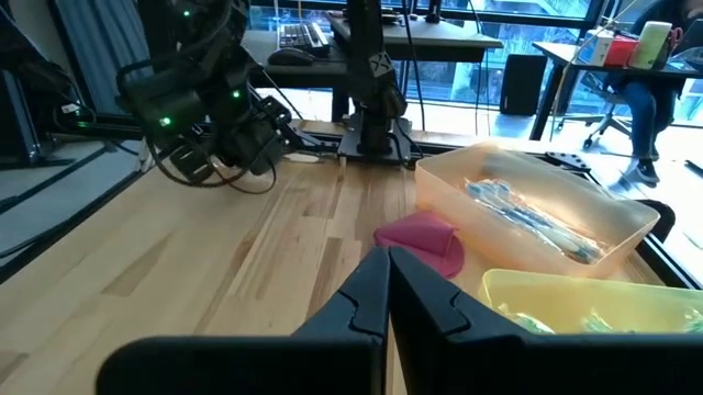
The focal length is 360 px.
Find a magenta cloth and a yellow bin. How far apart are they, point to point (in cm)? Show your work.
Magenta cloth: at (421, 234), depth: about 43.5 cm
Yellow bin: at (640, 307), depth: about 32.0 cm
Difference across the image: about 18.9 cm
Depth difference = 43.5 - 32.0 = 11.5 cm
Distance = sqrt(difference across the image^2 + depth difference^2) = sqrt(18.9^2 + 11.5^2) = 22.1 cm
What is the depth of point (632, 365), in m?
0.04
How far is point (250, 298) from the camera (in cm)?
36.2
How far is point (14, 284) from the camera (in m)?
0.36
